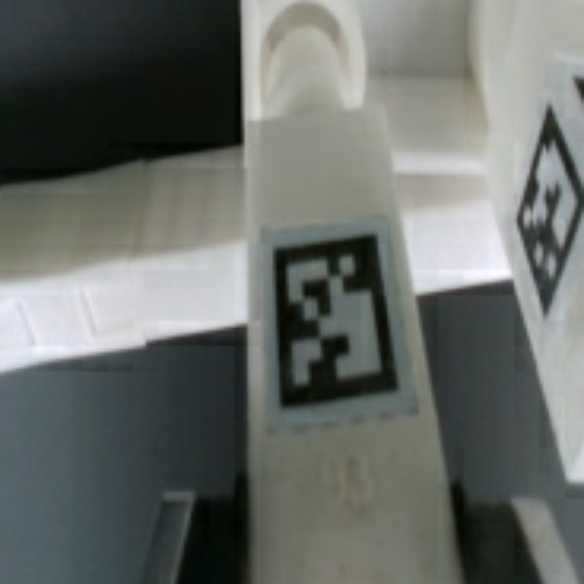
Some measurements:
Point column 109, row 150 has a depth from the camera of 17.8 cm.
Comparing point column 30, row 461 and point column 52, row 249, the smaller distance from the camera belongs to point column 52, row 249.
A string stretched from point column 109, row 150 to point column 30, row 461 would measure 11.6 cm.
Point column 414, row 71 and point column 109, row 163 are 10.8 cm apart.
Point column 65, row 306 appears at a camera distance of 16.4 cm.
